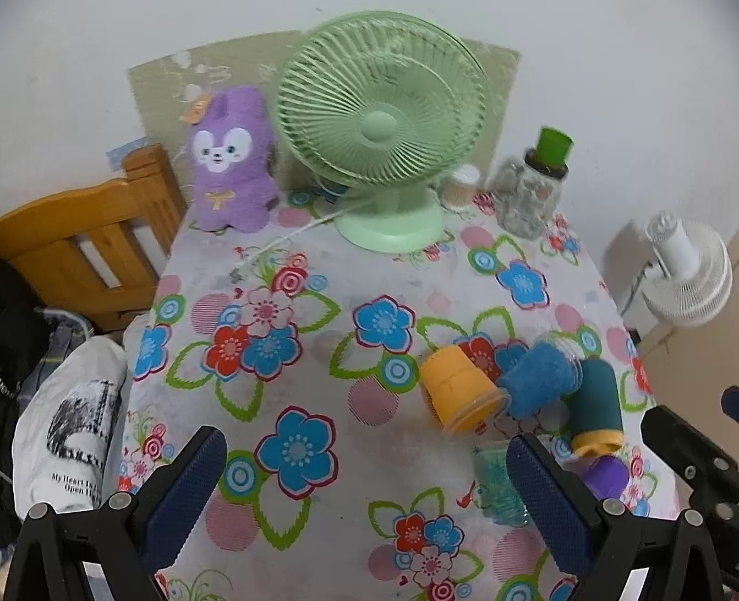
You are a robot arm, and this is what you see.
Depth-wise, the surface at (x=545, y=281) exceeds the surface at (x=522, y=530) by 21 centimetres.
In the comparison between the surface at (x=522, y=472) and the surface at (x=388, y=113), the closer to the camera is the surface at (x=522, y=472).
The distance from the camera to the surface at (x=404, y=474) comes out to 30 centimetres.
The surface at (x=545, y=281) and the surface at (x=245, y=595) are 56 centimetres apart.
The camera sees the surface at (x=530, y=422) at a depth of 34 centimetres.
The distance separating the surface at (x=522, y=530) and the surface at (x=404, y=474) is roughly 15 centimetres.
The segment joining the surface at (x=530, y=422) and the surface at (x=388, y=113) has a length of 36 centimetres.
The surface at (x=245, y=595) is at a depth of 21 centimetres.
